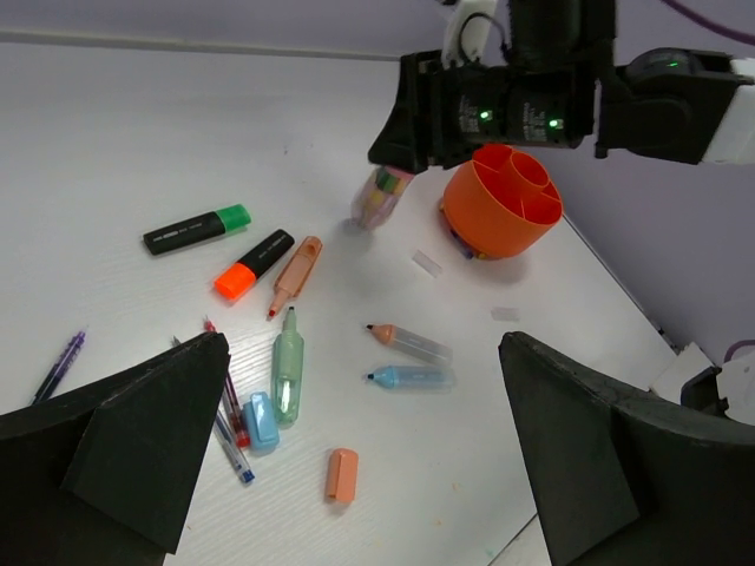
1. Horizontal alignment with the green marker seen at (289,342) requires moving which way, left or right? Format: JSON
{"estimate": "left"}
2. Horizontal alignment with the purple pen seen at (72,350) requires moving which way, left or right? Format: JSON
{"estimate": "left"}
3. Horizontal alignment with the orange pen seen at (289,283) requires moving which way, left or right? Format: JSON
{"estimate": "left"}
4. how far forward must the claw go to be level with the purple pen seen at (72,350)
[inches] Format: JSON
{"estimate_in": 4.0}
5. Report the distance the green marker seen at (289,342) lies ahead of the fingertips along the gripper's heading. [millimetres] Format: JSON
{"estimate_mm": 148}
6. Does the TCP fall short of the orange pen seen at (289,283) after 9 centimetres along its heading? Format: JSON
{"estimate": true}
